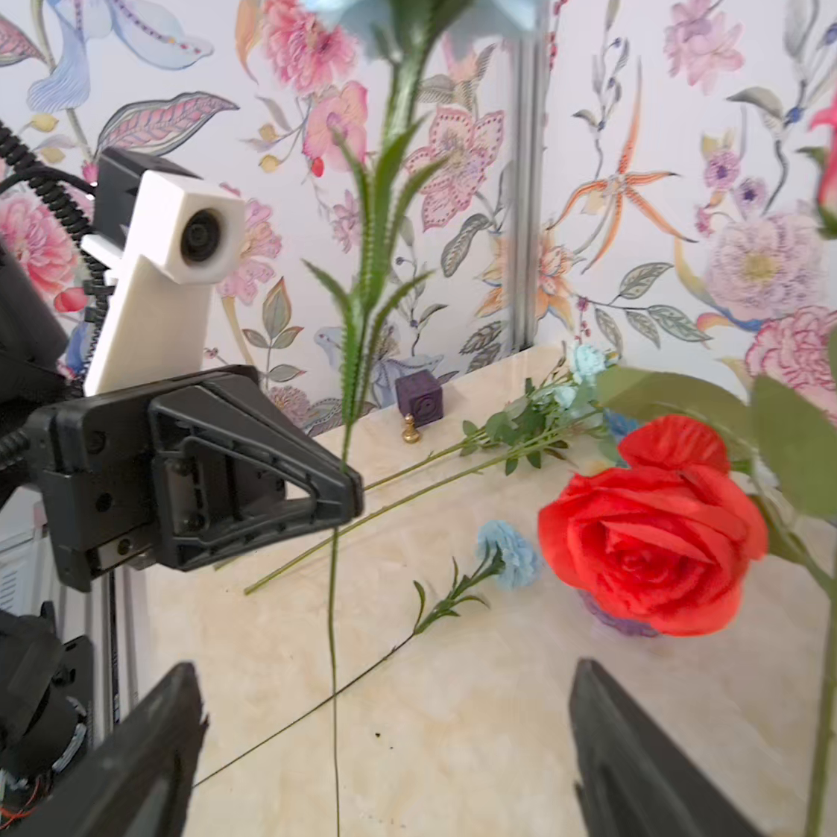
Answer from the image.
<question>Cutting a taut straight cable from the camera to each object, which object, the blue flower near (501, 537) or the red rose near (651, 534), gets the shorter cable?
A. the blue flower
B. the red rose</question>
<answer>B</answer>
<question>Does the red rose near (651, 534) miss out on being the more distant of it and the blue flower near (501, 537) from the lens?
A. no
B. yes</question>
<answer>B</answer>
